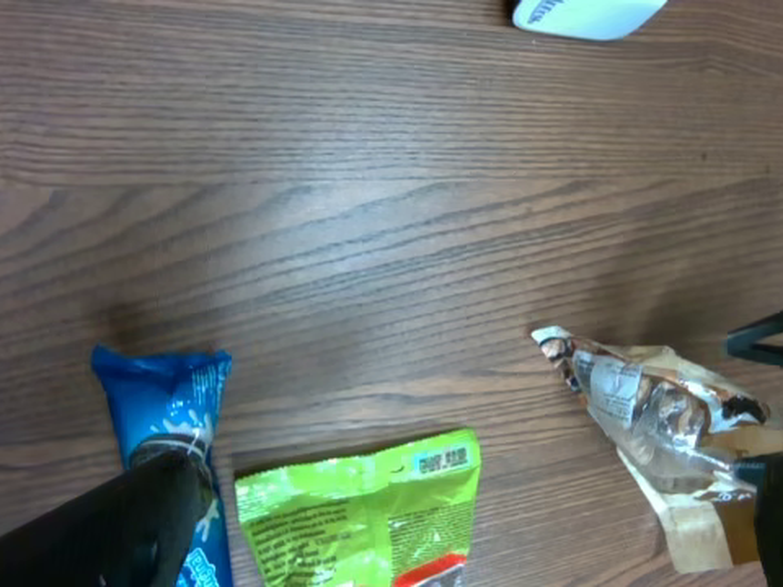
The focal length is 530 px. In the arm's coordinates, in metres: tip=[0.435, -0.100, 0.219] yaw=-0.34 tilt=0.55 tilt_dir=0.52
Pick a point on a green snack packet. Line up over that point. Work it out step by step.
Green snack packet: at (356, 520)
Going straight down, the gripper lands at: (320, 334)
Error right in the picture ≈ 0.018 m
Error up in the picture ≈ -0.105 m
Picture right, in the arm's axes = (cos(yaw), sin(yaw)) = (cos(-0.34), sin(-0.34)) = (0.943, -0.333)
Picture up, in the arm's axes = (-sin(yaw), cos(yaw)) = (0.333, 0.943)
Move = error right × picture right + error up × picture up = 0.018 × (0.943, -0.333) + (-0.105) × (0.333, 0.943) = (-0.018, -0.105) m
Target = tip + move = (0.435, -0.100) + (-0.018, -0.105) = (0.417, -0.205) m
Length of the move = √((-0.018)² + (-0.105)²) = 0.107 m
Lined up already (within 0.02 m)? 0.107 ≥ 0.02, so no
